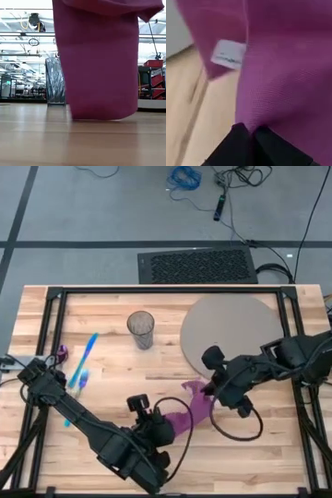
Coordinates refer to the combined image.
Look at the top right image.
How far from the camera would you say the napkin near [278, 117] is? Give it in millimetres.
Answer: Approx. 103 mm.
How far from the camera would you say pixel [243, 106] is? Give it in millimetres.
Answer: Approx. 102 mm.
How far from the camera would you say pixel [183, 62] is? Give it in millimetres.
Answer: Approx. 403 mm.
How far from the camera would you say pixel [314, 70] is? Give it in millimetres.
Answer: Approx. 105 mm.
How far from the camera would you say pixel [233, 4] is? Give it in millimetres.
Answer: Approx. 110 mm.
How far from the camera would you say pixel [302, 94] is? Give it in millimetres.
Answer: Approx. 104 mm.
